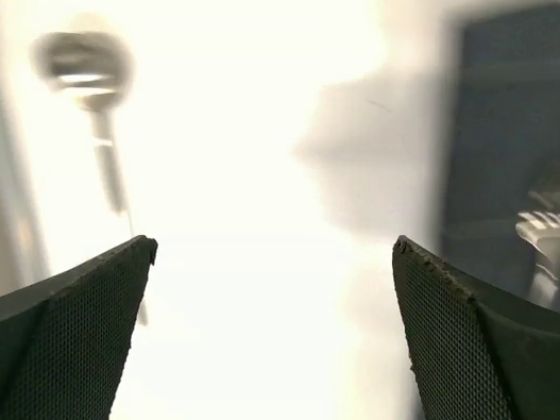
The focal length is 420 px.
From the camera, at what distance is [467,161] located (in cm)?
22.8

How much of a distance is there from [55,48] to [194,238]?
146mm

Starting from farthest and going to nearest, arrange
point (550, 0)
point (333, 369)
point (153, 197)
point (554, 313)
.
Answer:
point (333, 369) → point (153, 197) → point (550, 0) → point (554, 313)

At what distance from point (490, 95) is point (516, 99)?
14mm

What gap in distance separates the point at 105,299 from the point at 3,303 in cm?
3.0

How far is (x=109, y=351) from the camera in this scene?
120 millimetres

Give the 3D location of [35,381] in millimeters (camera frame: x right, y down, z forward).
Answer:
(-49, 35, 85)

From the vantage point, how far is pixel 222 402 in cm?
34.1

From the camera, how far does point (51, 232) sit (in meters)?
0.314

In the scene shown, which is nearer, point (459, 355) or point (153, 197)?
point (459, 355)

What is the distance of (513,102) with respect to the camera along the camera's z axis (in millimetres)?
214

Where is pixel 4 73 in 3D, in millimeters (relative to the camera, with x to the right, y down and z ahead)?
(-184, -91, 276)

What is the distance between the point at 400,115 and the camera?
0.234 metres

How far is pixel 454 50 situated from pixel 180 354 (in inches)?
11.26

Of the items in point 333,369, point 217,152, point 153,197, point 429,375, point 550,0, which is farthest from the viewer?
point 333,369

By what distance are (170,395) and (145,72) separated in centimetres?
25.6

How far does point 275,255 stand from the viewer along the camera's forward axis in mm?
283

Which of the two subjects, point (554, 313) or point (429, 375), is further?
point (429, 375)

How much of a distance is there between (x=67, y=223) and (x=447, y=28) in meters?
0.283

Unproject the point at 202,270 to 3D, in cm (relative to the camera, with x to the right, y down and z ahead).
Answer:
(-5.5, 4.3, 29.9)

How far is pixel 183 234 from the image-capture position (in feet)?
0.957

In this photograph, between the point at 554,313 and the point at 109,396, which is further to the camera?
the point at 109,396

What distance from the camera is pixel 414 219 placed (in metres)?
0.254
